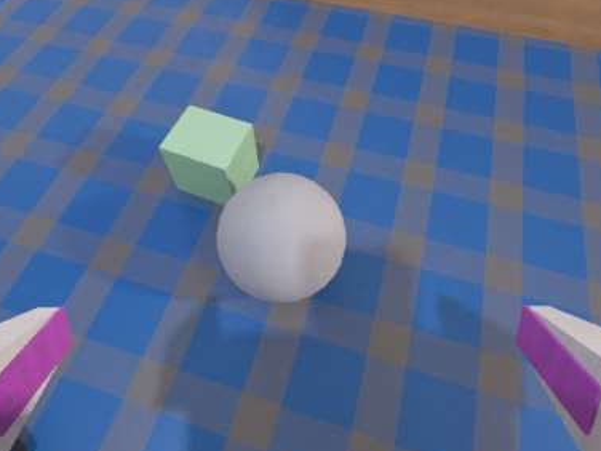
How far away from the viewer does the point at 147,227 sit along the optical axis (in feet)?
0.823

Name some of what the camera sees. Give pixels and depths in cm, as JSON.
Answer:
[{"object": "block", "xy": [210, 154], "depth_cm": 22.2}, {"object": "ball", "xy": [280, 237], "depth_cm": 17.8}]

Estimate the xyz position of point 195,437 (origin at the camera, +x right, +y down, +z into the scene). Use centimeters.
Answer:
(-5.0, 10.0, 20.0)

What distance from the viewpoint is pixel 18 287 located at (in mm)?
233

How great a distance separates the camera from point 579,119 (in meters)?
0.292

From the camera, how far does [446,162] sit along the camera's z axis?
27.4cm

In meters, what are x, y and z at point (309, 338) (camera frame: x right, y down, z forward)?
(0.005, 0.060, 0.221)

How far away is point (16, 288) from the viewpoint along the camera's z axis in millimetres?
233

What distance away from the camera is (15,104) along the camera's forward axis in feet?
0.980

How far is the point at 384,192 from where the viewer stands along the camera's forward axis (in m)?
0.263

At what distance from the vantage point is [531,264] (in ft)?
0.790

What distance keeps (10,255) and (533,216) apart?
32.2 centimetres
